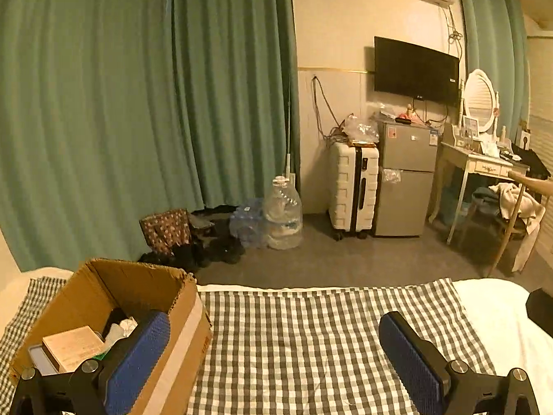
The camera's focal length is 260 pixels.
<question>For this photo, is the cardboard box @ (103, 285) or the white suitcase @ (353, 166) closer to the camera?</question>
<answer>cardboard box</answer>
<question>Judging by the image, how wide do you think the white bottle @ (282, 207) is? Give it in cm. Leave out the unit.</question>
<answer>23.2</answer>
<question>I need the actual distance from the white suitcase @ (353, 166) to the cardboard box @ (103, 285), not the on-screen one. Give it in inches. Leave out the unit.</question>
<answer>55.5</answer>
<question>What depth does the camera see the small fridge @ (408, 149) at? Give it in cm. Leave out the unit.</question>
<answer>134.2</answer>
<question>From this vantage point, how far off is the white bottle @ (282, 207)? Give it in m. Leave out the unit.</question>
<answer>1.482</answer>
